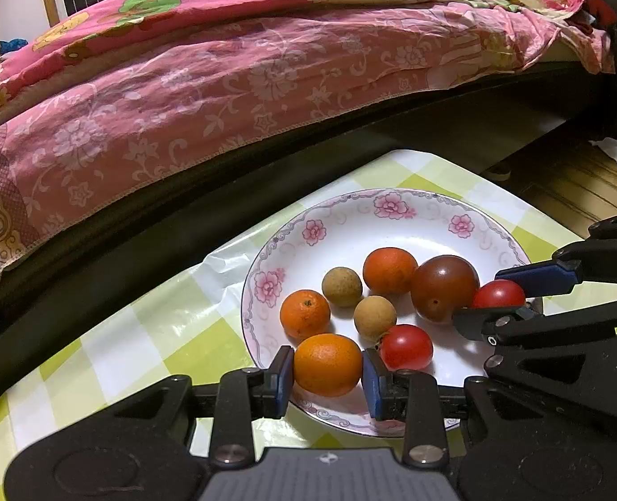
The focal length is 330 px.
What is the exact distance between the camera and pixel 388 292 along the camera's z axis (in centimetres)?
18.9

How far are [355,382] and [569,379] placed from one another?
8.8 cm

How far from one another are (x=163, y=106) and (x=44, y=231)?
0.133 m

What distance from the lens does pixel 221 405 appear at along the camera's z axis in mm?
79

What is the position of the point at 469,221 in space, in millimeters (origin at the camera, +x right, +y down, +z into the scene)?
(113, -22, 215)

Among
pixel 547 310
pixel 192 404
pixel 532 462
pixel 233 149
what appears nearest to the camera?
pixel 532 462

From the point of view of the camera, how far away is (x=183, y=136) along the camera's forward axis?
0.228m

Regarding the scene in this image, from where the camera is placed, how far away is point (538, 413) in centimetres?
6.2

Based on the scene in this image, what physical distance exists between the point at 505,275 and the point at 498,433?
0.124 metres

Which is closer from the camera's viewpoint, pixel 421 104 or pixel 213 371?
pixel 213 371

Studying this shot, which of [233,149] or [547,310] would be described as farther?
[233,149]

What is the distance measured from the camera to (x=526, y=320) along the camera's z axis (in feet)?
0.339

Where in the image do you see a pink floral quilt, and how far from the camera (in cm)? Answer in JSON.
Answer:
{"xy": [218, 89], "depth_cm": 22.9}

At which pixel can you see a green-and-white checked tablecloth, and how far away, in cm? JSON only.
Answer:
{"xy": [116, 347], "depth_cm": 21.3}

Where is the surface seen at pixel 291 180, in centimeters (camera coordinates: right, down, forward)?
(-1.6, -6.2, 28.8)

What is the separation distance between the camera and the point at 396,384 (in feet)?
0.338

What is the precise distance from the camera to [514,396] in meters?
0.073

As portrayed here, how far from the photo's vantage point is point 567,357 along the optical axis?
2.77 inches

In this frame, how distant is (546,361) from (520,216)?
0.210 meters
